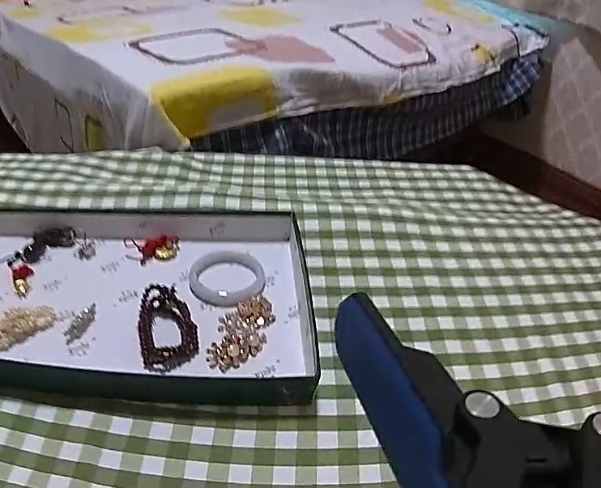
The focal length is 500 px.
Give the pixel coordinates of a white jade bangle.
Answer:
(228, 277)

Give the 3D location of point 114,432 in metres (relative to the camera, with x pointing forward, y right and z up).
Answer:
(0.312, -0.120, -0.136)

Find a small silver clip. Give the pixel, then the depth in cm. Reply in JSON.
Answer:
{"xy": [80, 320], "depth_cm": 39.2}

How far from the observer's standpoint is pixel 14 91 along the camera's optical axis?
50.56 inches

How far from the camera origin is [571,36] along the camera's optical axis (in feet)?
4.650

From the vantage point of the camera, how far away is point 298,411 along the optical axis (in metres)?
0.349

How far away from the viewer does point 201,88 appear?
28.13 inches

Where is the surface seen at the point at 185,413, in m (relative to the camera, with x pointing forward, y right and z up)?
(0.337, -0.076, -0.123)

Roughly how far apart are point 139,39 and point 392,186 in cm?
62.1

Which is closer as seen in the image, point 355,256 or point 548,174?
point 355,256

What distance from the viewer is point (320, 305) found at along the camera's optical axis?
0.443m

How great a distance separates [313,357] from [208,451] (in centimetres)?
9.8

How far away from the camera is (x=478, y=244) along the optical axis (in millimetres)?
535

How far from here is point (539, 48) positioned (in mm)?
1437

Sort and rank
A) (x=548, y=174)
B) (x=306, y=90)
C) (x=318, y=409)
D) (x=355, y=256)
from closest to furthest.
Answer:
(x=318, y=409) < (x=355, y=256) < (x=306, y=90) < (x=548, y=174)

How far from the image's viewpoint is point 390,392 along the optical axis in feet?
0.321

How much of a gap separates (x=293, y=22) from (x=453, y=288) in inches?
35.69

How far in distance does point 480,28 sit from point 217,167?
1131 millimetres

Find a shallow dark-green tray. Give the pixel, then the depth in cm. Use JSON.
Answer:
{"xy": [309, 316], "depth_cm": 39.4}

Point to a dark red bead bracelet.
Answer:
[165,330]

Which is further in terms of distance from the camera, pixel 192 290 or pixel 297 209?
pixel 297 209
